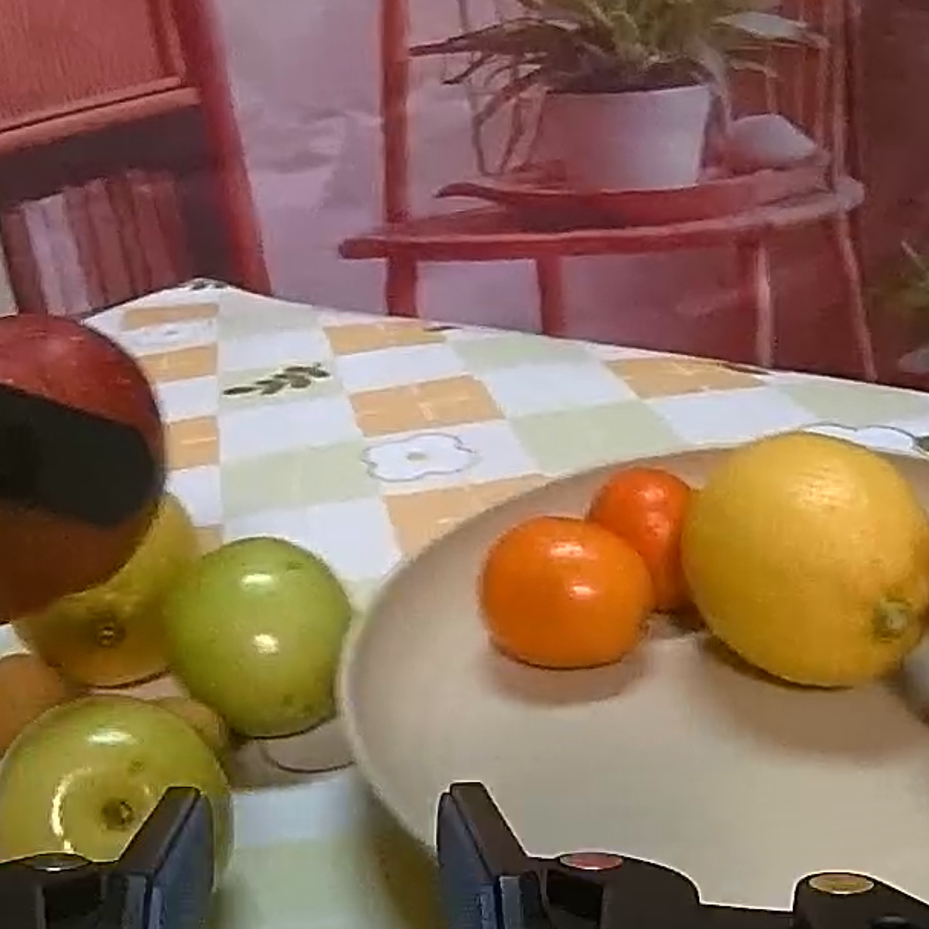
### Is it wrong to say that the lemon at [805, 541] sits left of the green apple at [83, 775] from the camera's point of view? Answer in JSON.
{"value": "yes"}

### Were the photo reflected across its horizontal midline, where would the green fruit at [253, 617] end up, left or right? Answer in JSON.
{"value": "left"}

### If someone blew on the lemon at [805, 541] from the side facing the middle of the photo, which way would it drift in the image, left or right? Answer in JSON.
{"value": "right"}

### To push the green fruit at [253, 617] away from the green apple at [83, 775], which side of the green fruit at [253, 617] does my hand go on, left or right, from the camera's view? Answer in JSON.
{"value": "left"}

